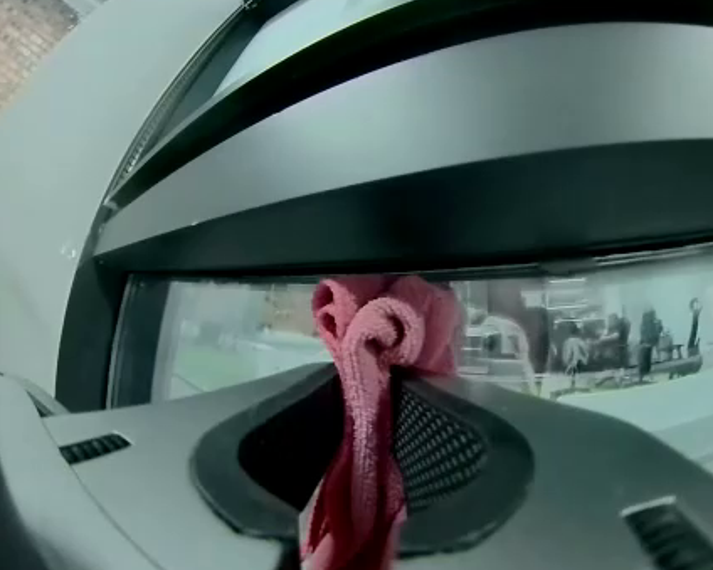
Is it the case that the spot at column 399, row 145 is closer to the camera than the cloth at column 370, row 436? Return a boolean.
true
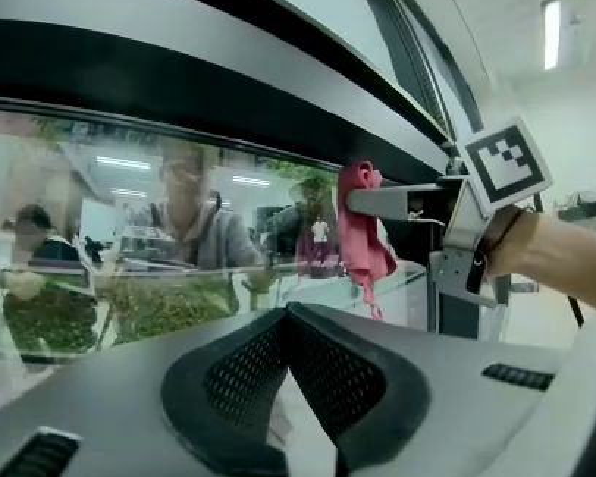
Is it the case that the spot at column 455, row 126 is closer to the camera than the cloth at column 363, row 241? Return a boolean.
false
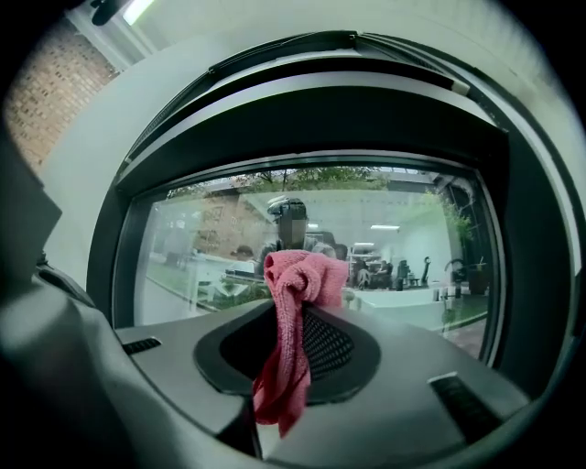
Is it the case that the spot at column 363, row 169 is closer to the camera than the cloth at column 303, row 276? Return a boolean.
false
